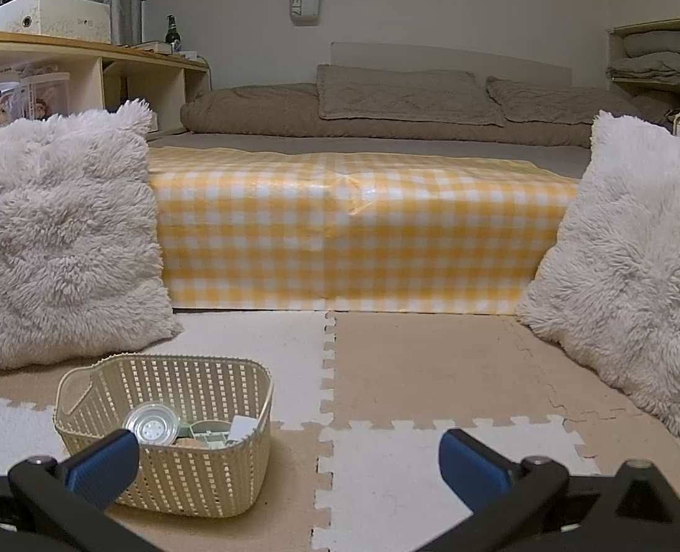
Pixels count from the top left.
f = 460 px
The distance from the camera to point (448, 211) exceeds that to the basket @ (190, 481) by 0.350m.
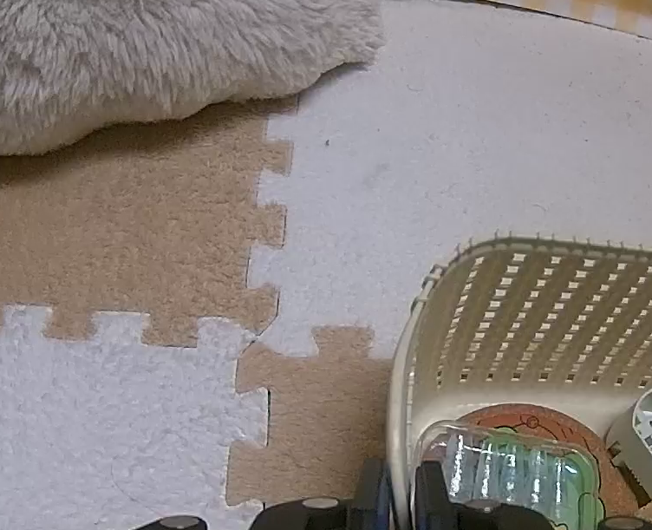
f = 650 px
The distance from the camera to point (102, 369) exceeds that to the cream slatted basket @ (589, 291) by 0.053m.
